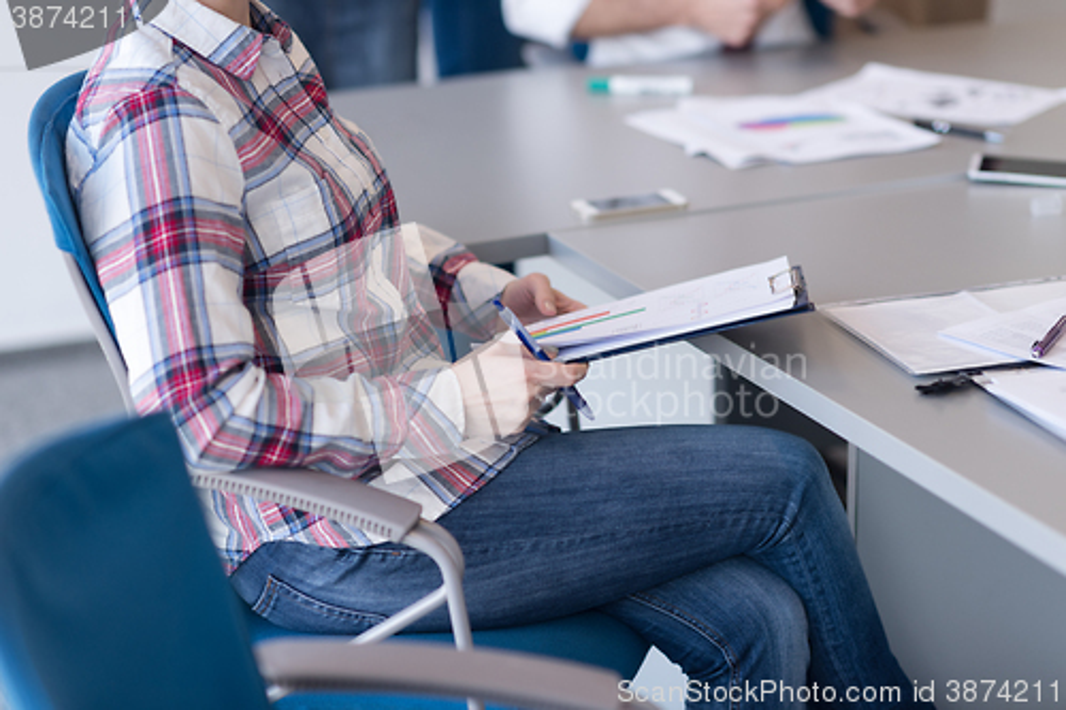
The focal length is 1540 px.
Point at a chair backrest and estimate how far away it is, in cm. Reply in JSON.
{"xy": [65, 214], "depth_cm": 132.9}
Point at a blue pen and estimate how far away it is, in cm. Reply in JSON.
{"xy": [540, 355], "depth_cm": 143.3}
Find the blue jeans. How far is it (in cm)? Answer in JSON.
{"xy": [636, 561], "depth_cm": 148.6}
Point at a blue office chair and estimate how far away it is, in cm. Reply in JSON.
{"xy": [312, 487], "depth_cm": 133.9}
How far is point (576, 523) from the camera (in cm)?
148.0
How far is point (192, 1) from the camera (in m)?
1.439
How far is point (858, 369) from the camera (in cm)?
139.2
